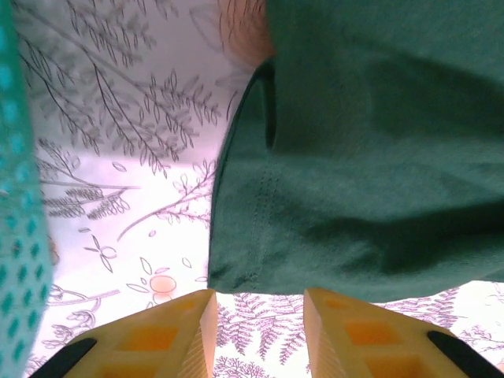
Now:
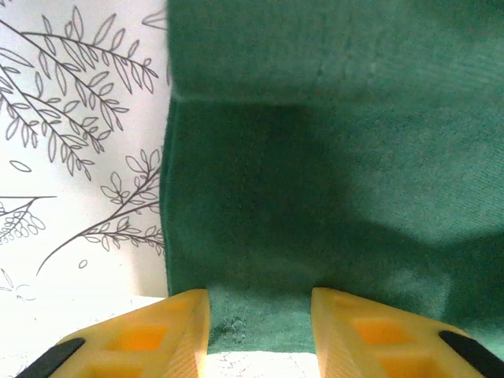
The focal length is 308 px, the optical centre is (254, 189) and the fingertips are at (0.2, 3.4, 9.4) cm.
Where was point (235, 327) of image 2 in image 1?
[252, 278]
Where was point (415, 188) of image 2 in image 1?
[373, 190]
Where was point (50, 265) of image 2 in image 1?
[129, 234]
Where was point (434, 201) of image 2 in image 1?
[383, 199]
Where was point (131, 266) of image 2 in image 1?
[187, 235]
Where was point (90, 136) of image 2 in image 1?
[170, 150]
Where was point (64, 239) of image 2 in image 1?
[141, 216]
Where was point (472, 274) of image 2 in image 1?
[403, 245]
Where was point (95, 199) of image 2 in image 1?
[168, 190]
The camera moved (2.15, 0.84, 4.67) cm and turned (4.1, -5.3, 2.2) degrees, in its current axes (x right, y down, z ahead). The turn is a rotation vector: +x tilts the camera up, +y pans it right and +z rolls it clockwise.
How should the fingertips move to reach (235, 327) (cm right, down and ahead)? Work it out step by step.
Same point in image 1: (252, 278)
Lens distortion: small
With the camera's turn undone = (252, 278) rotated by (-4.1, 5.3, -2.2) degrees = (285, 302)
Shift in x = 285 - 235 = 50 px
Pixels from centre = 285 - 254 = 31 px
Depth = (focal length * move right - pixels from centre * move ahead) / shift = (308 * 2.15 - 31 * 4.67) / 50 = (662.2 - 144.77) / 50 = 517.43 / 50 = 10.3 cm
Right of the camera = (x - centre x) * depth / focal length = (235 - 254) * 10.3 / 308 = -0.6 cm
Down from the camera = (y - centre y) * depth / focal length = (327 - 189) * 10.3 / 308 = 4.6 cm
From the fingertips = (right, down, depth) - fingertips = (-0.6, 4.6, 10.3) - (0.2, 3.4, 9.4) = (-0.8, 1.2, 0.9) cm
Between the fingers? maybe
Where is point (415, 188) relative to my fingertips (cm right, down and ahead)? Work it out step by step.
Same point in image 1: (373, 190)
Lens distortion: small
With the camera's turn undone = (373, 190) rotated by (-4.1, 5.3, -2.2) degrees = (408, 207)
Shift in y = 207 - 188 = 19 px
Pixels from centre = 207 - 189 = 18 px
Depth = (focal length * move down - pixels from centre * move ahead) / shift = (308 * 0.84 - 18 * 4.67) / 19 = (258.72 - 84.06) / 19 = 174.66 / 19 = 9.2 cm
Right of the camera = (x - centre x) * depth / focal length = (415 - 254) * 9.2 / 308 = 4.8 cm
Down from the camera = (y - centre y) * depth / focal length = (188 - 189) * 9.2 / 308 = 0.0 cm
From the fingertips = (right, down, depth) - fingertips = (4.8, 0.0, 9.2) - (0.2, 3.4, 9.4) = (4.6, -3.4, -0.2) cm
Between the fingers? no
